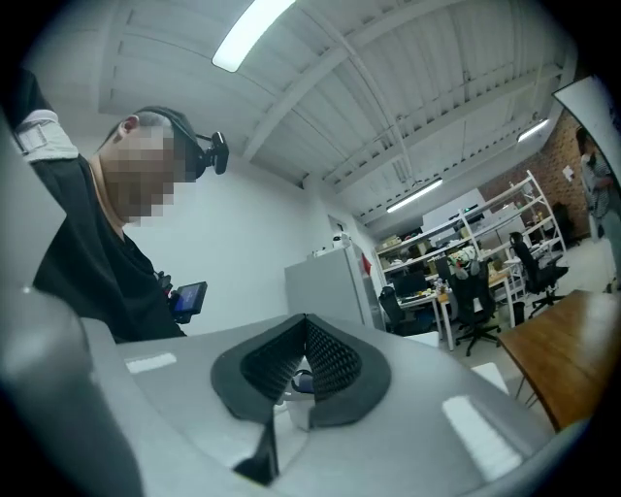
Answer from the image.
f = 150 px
Q1. I want to know how far the spot at <374, 143> is from the camera. Reply in plain English.
A1. The depth of the spot at <374, 143> is 165 centimetres.

Q2. What's the depth of the spot at <348, 138> in this frame? Reply in plain English.
A2. Seen from the camera, the spot at <348, 138> lies at a depth of 156 centimetres.

Q3. Which is the closer of the two, the spot at <346, 160> or the spot at <212, 171>? Reply in plain English.
A3. Weighing the spot at <346, 160> against the spot at <212, 171> for camera distance, the nearer is the spot at <212, 171>.

